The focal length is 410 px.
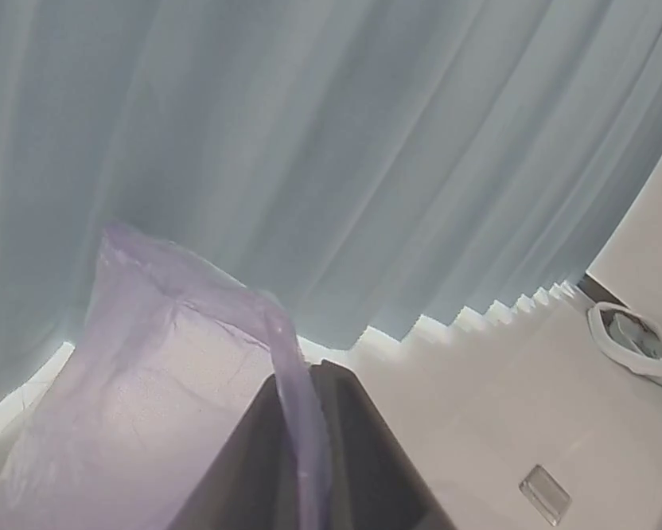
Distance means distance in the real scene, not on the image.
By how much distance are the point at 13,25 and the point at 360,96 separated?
1.233ft

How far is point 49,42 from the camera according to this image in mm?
216

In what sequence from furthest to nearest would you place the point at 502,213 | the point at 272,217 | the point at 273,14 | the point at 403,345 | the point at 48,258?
the point at 403,345 > the point at 502,213 > the point at 272,217 > the point at 48,258 > the point at 273,14

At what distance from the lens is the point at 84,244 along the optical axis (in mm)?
422

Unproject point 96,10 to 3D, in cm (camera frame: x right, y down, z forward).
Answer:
(-17.5, -18.0, 23.6)

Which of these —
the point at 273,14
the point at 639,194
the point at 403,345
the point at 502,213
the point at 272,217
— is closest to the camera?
the point at 273,14

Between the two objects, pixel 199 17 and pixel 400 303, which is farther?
pixel 400 303

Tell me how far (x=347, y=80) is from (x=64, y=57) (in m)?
0.315

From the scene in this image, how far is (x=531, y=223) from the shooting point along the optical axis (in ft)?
3.126

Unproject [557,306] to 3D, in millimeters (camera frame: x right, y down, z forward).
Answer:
(906, 199, 1593)

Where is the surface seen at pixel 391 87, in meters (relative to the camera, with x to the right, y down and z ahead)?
(0.076, -0.212, 0.467)

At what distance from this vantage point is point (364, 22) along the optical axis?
41.7cm

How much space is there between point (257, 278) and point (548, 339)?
113.8cm

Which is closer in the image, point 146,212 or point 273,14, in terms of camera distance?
point 273,14

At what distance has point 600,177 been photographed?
1.085m

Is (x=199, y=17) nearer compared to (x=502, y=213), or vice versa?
(x=199, y=17)

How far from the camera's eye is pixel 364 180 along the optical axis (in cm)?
53.3

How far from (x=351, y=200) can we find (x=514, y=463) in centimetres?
69.0

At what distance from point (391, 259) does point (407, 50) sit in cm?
36.1

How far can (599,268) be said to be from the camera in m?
1.797

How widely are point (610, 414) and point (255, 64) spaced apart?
54.43 inches

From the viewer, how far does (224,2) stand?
29.8 cm

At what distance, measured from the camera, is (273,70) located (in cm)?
32.4
